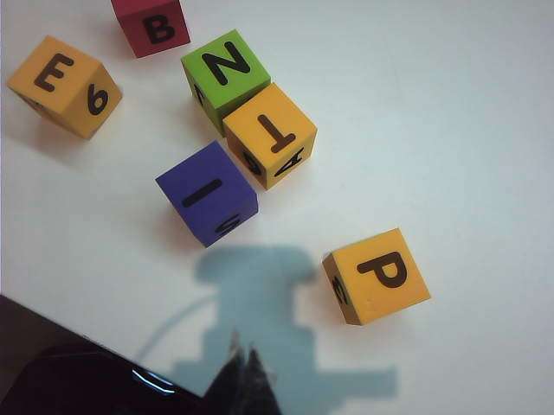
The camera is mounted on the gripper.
### Should a person facing the camera turn right to look at the yellow-orange block seen at <374, 276>?
no

### Would a small pan to the left move the yellow-orange block seen at <374, 276> closer to the edge of the picture?
yes

